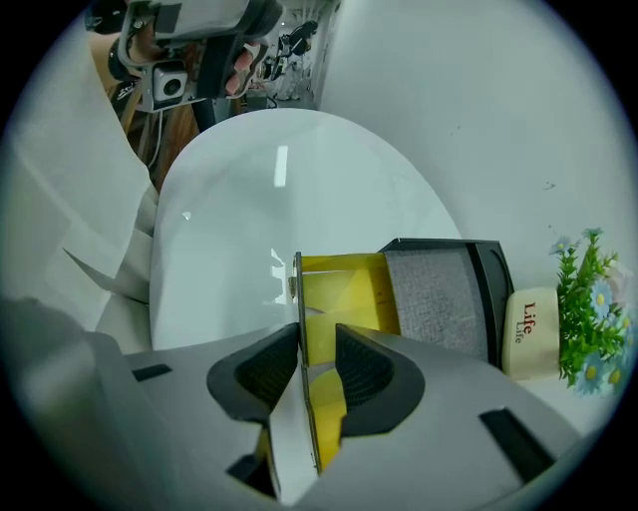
camera to the small black dressing table at 443,294 distance pls
Answer:
12.7cm.
how far the spot at 428,157 from the round white counter at 249,199
Answer:
48.7cm.
For this image, is the round white counter at 249,199 less than 30cm away from the camera? Reply YES or NO.
Answer:
YES.
between the spot at 257,151 and the spot at 428,157 which is further from camera
Answer:
The spot at 428,157.
Tell me the distance from the camera to the spot at 275,197.
Answer:
21.2cm.
What's the camera depth reading for the spot at 322,218?
Answer:
21.2cm.
Could you work out the distance between the small black dressing table at 443,294 and the spot at 322,218?
Answer:
17.6cm.
Estimate the camera's range to the spot at 337,182.
Answer:
24.5cm.
